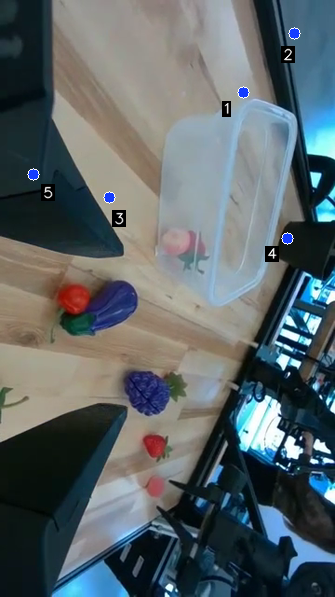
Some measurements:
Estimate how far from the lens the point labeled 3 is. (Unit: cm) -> About 25.8 centimeters from the camera.
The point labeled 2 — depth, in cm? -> About 197.8 centimeters from the camera.
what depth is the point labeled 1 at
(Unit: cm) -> Looks like 34.5 centimeters.
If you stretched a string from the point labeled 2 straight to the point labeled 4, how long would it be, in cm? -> Roughly 222.3 centimeters.
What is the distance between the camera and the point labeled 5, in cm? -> Its depth is about 5.3 centimeters.
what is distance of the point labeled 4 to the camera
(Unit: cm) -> About 61.4 centimeters from the camera.
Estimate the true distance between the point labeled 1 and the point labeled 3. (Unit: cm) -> Close to 22.4 centimeters.
